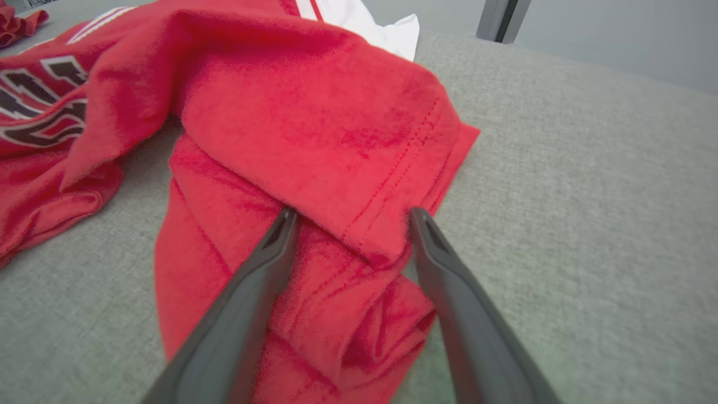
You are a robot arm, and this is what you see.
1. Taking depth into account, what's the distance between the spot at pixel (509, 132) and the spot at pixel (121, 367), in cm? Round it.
18 centimetres.
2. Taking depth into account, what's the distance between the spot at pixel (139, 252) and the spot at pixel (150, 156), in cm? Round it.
5 centimetres.
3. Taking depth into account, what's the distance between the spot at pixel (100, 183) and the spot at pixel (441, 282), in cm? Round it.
14 centimetres.
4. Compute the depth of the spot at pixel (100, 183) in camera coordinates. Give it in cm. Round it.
11 centimetres.
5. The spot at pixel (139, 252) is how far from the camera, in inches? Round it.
4 inches.
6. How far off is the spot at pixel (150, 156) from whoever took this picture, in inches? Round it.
5 inches.
